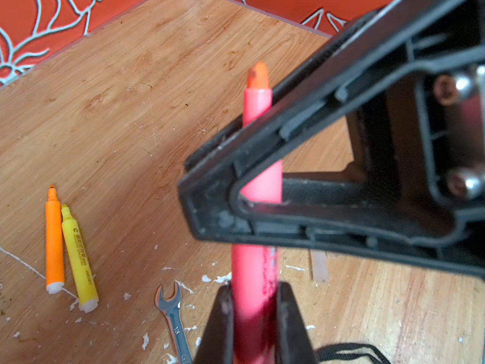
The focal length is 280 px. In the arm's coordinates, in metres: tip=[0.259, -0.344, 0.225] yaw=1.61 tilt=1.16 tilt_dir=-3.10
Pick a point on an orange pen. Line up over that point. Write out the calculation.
Orange pen: pixel (54, 250)
Going straight down, the gripper lands at: (247, 301)
Offset right in the picture ≈ -0.206 m
Offset up in the picture ≈ 0.088 m
Picture right, in the arm's axes = (cos(yaw), sin(yaw)) = (cos(1.61), sin(1.61)) = (-0.039, 0.999)
Picture up, in the arm's axes = (-sin(yaw), cos(yaw)) = (-0.999, -0.039)
Move = offset right × picture right + offset up × picture up = -0.206 × (-0.039, 0.999) + 0.088 × (-0.999, -0.039) = (-0.080, -0.209) m
Target = tip + move = (0.259, -0.344) + (-0.080, -0.209) = (0.179, -0.553) m
Distance to move = √((-0.080)² + (-0.209)²) = 0.224 m
Lined up before moving (within 0.02 m)? 0.224 ≥ 0.02, so no
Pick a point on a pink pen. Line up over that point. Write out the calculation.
Pink pen: pixel (255, 260)
Going straight down, the gripper lands at: (247, 301)
Offset right in the picture ≈ 0.003 m
Offset up in the picture ≈ 0.006 m
Picture right, in the arm's axes = (cos(yaw), sin(yaw)) = (cos(1.61), sin(1.61)) = (-0.039, 0.999)
Picture up, in the arm's axes = (-sin(yaw), cos(yaw)) = (-0.999, -0.039)
Move = offset right × picture right + offset up × picture up = 0.003 × (-0.039, 0.999) + 0.006 × (-0.999, -0.039) = (-0.006, 0.003) m
Target = tip + move = (0.259, -0.344) + (-0.006, 0.003) = (0.253, -0.341) m
Distance to move = √((-0.006)² + 0.003²) = 0.007 m
Lined up before moving (within 0.02 m)? 0.007 < 0.02, so yes
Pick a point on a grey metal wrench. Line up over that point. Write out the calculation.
Grey metal wrench: pixel (167, 305)
Going straight down, the gripper lands at: (247, 301)
Offset right in the picture ≈ -0.080 m
Offset up in the picture ≈ 0.040 m
Picture right, in the arm's axes = (cos(yaw), sin(yaw)) = (cos(1.61), sin(1.61)) = (-0.039, 0.999)
Picture up, in the arm's axes = (-sin(yaw), cos(yaw)) = (-0.999, -0.039)
Move = offset right × picture right + offset up × picture up = -0.080 × (-0.039, 0.999) + 0.040 × (-0.999, -0.039) = (-0.037, -0.081) m
Target = tip + move = (0.259, -0.344) + (-0.037, -0.081) = (0.222, -0.425) m
Distance to move = √((-0.037)² + (-0.081)²) = 0.089 m
Lined up before moving (within 0.02 m)? 0.089 ≥ 0.02, so no
